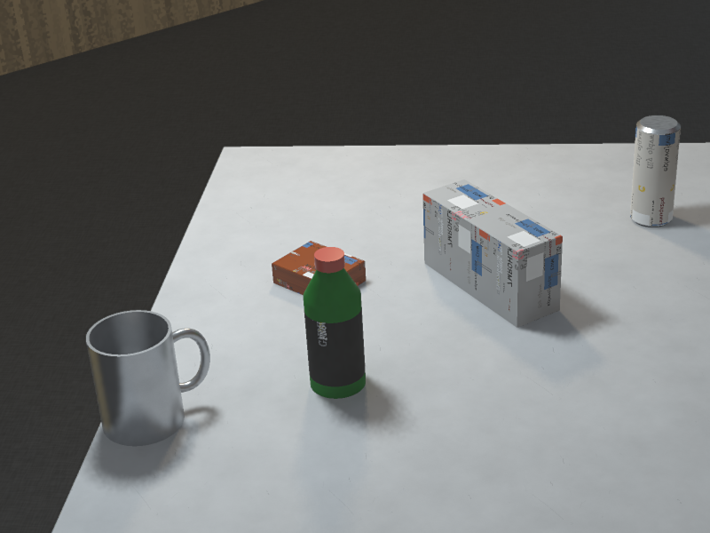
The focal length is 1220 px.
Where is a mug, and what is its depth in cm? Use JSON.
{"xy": [140, 377], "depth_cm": 117.0}
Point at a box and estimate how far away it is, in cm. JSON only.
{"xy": [493, 251], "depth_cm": 135.4}
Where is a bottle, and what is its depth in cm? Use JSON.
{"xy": [334, 328], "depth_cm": 121.7}
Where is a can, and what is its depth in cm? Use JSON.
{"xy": [655, 171], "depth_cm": 150.3}
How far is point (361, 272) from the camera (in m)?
1.45
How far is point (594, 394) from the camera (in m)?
1.24
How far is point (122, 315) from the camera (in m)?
1.22
